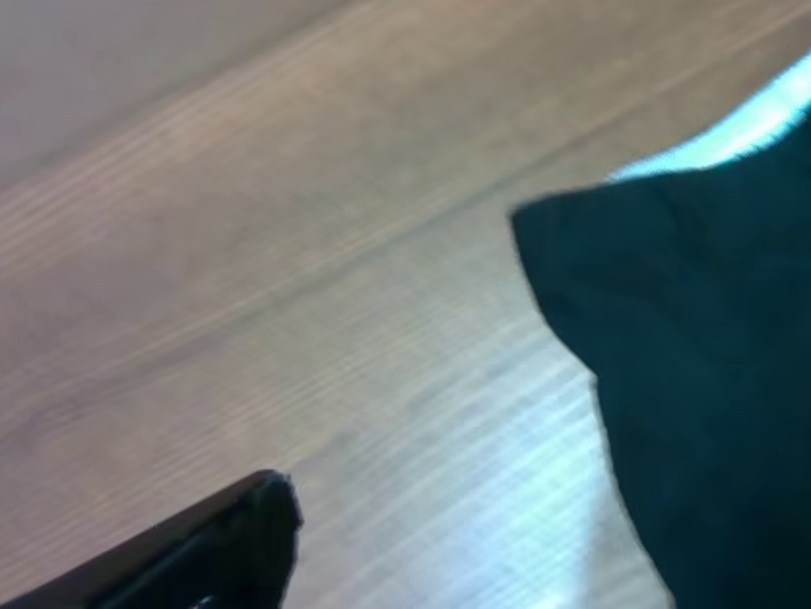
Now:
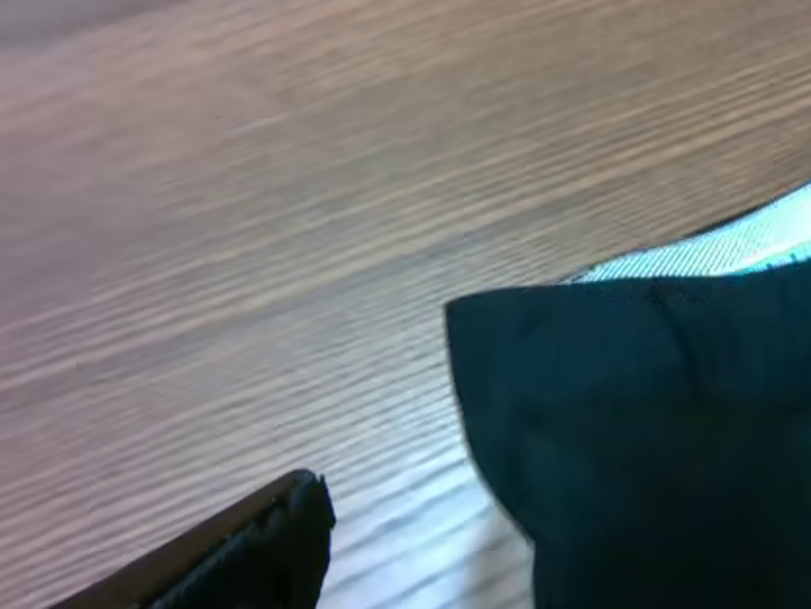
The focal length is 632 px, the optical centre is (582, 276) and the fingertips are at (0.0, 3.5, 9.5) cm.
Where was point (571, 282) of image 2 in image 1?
[596, 187]
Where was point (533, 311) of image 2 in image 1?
[568, 210]
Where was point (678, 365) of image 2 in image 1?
[673, 231]
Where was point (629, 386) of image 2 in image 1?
[641, 248]
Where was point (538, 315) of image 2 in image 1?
[571, 212]
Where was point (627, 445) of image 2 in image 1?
[644, 287]
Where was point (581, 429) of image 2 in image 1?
[611, 280]
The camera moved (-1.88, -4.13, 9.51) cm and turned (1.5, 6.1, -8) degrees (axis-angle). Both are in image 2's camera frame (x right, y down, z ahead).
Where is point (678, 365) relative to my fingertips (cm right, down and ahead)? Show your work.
Match in image 1: (673, 231)
Lens distortion: small
Without the rotation = (673, 231) rotated by (-1.5, -6.1, 8) degrees = (609, 256)
Shift in y = 256 - 365 = -109 px
Pixels from centre = 256 - 276 = -20 px
Depth = (focal length * move down - pixels from centre * move ahead) / shift = (632 * (-4.13) - (-20) * 9.51) / (-109) = (-2610.16 - (-190.2)) / (-109) = -2419.96 / (-109) = 22.2 cm
Right of the camera = (x - centre x) * depth / focal length = (678 - 582) * 22.2 / 632 = 3.4 cm
Down from the camera = (y - centre y) * depth / focal length = (365 - 276) * 22.2 / 632 = 3.1 cm
Offset = (right, down, depth) - fingertips = (3.4, 3.1, 22.2) - (0.0, 3.5, 9.5) = (3.4, -0.4, 12.7) cm
Between the fingers? no
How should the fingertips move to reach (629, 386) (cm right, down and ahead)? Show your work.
Match in image 1: (641, 248)
Lens distortion: small
Without the rotation = (641, 248) rotated by (-1.5, -6.1, 8) degrees = (576, 268)
Shift in y = 268 - 386 = -118 px
Pixels from centre = 268 - 276 = -8 px
Depth = (focal length * move down - pixels from centre * move ahead) / shift = (632 * (-4.13) - (-8) * 9.51) / (-118) = (-2610.16 - (-76.08)) / (-118) = -2534.08 / (-118) = 21.5 cm
Right of the camera = (x - centre x) * depth / focal length = (629 - 582) * 21.5 / 632 = 1.6 cm
Down from the camera = (y - centre y) * depth / focal length = (386 - 276) * 21.5 / 632 = 3.7 cm
Offset = (right, down, depth) - fingertips = (1.6, 3.7, 21.5) - (0.0, 3.5, 9.5) = (1.6, 0.2, 12.0) cm
Between the fingers? no
